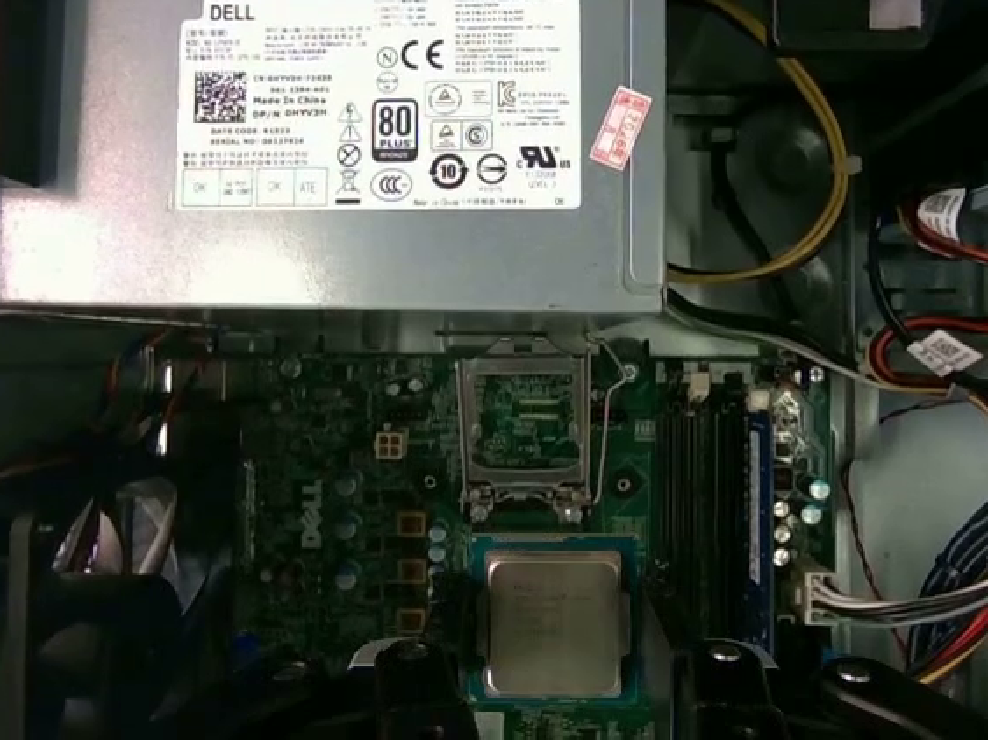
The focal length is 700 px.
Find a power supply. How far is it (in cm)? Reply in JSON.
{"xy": [341, 109], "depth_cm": 13.2}
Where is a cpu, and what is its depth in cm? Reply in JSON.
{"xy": [553, 621], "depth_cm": 15.2}
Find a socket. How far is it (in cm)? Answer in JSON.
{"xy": [523, 426], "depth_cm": 27.1}
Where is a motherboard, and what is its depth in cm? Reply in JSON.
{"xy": [341, 497], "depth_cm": 27.1}
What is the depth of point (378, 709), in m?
0.093
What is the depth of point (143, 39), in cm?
13.3
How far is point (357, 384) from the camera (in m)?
0.273
